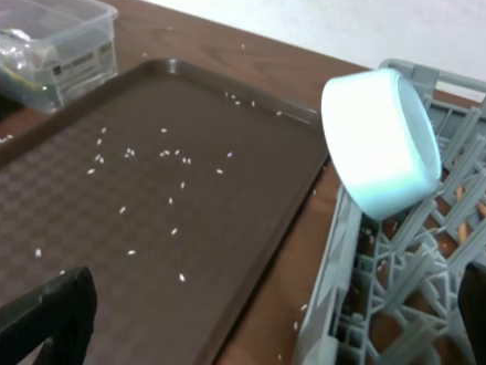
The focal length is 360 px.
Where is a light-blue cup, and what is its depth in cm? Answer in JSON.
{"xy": [380, 136], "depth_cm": 23.1}
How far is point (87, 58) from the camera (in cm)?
42.6
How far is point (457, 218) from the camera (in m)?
0.351
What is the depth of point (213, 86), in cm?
51.4
